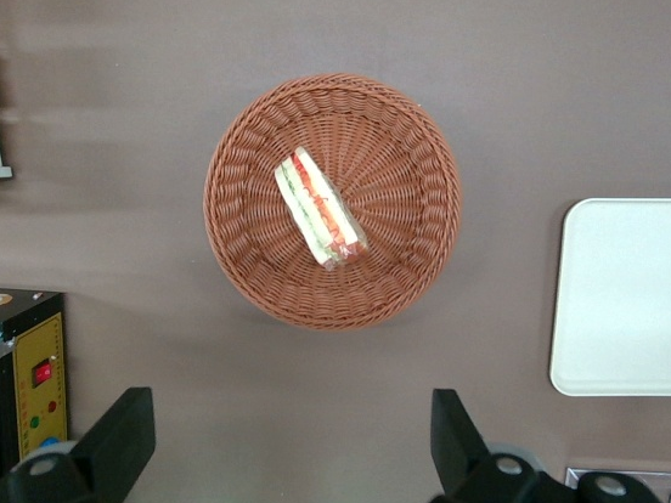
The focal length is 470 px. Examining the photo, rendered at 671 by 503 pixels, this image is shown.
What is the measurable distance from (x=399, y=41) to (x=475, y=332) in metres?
0.379

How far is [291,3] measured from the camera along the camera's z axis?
21.49 inches

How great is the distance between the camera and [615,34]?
0.554 meters

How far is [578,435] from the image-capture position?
65.5cm

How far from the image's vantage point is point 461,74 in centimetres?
56.2

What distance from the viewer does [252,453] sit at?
660 mm

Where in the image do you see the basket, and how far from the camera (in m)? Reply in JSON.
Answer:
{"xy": [392, 204], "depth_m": 0.576}

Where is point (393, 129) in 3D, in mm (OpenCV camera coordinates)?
(68, -144, 554)

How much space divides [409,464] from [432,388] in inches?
4.70

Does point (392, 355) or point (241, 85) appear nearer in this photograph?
point (241, 85)

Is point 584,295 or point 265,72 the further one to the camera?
point 584,295

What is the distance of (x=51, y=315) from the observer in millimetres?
586

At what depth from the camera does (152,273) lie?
0.609 meters

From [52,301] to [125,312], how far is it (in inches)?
3.42

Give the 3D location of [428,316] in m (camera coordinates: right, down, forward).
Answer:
(0.122, 0.085, 0.621)

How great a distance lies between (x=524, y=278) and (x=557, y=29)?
0.304 m

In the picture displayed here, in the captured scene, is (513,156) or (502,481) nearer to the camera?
(502,481)

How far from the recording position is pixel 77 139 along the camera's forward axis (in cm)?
57.5
